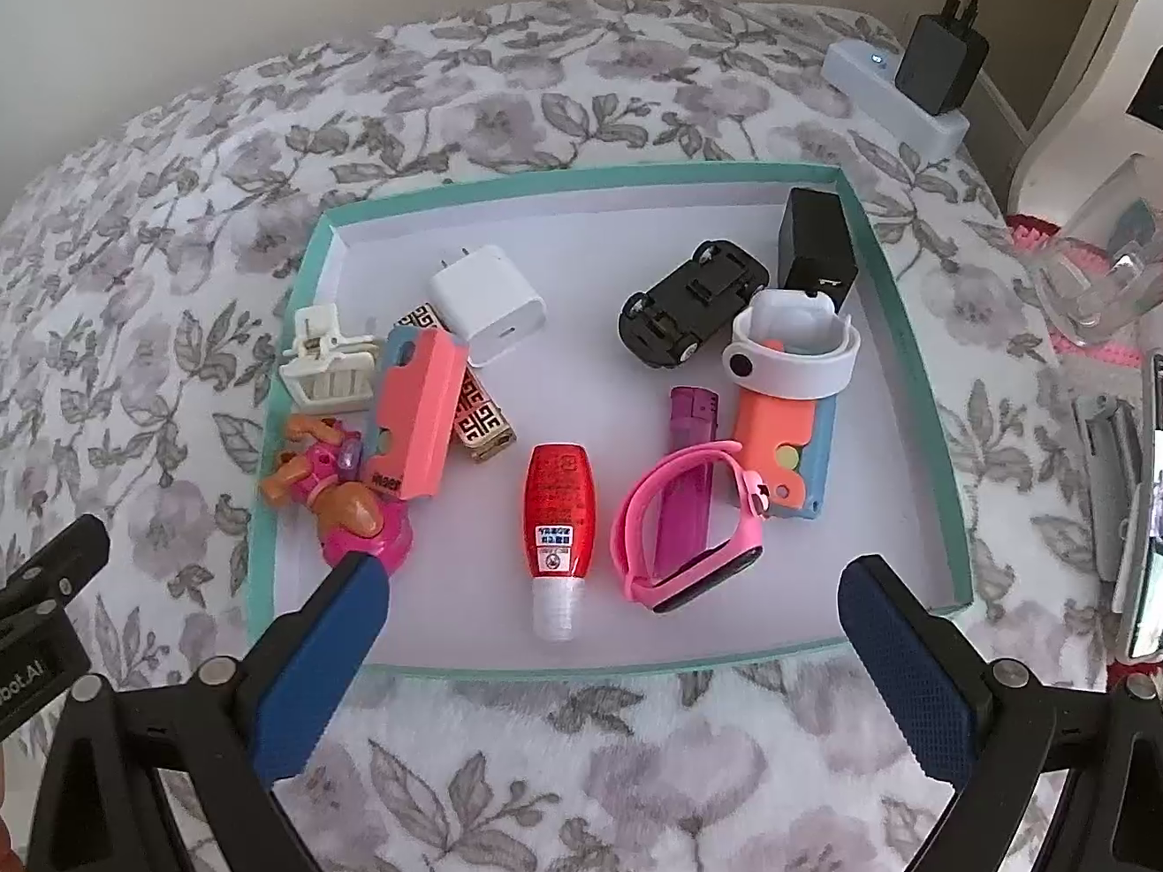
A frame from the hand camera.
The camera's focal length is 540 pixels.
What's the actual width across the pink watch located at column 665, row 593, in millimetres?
Best guess: 63 millimetres.

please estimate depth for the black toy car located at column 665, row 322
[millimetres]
Somewhere near 232 millimetres.

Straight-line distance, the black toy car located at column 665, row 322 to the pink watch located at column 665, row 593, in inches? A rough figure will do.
Approximately 4 inches.

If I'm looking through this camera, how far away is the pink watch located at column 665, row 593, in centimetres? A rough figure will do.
Roughly 18 centimetres from the viewpoint.

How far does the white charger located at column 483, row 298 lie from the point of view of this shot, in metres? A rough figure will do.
About 0.23 metres from the camera.

